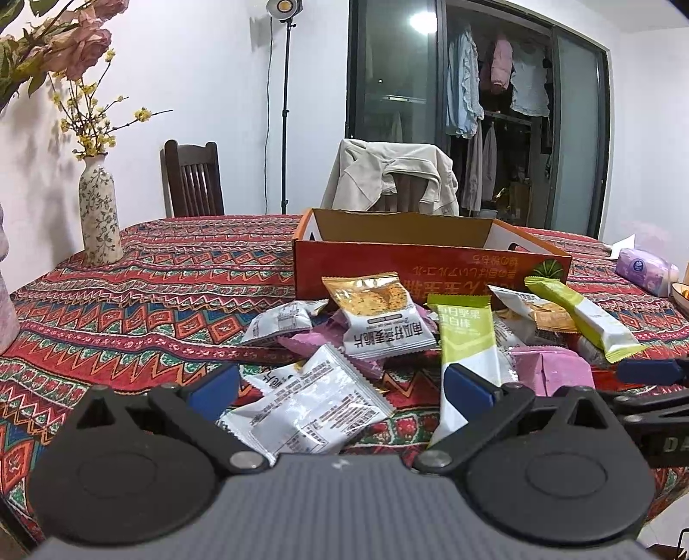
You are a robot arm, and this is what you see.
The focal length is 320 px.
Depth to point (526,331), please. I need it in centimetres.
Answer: 23.1 cm
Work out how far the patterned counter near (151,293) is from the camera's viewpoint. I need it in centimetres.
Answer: 35.3 cm
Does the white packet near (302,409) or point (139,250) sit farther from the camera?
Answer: point (139,250)
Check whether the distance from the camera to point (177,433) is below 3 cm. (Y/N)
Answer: N
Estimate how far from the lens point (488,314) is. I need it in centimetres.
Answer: 24.3 cm
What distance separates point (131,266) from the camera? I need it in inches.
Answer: 16.7 in
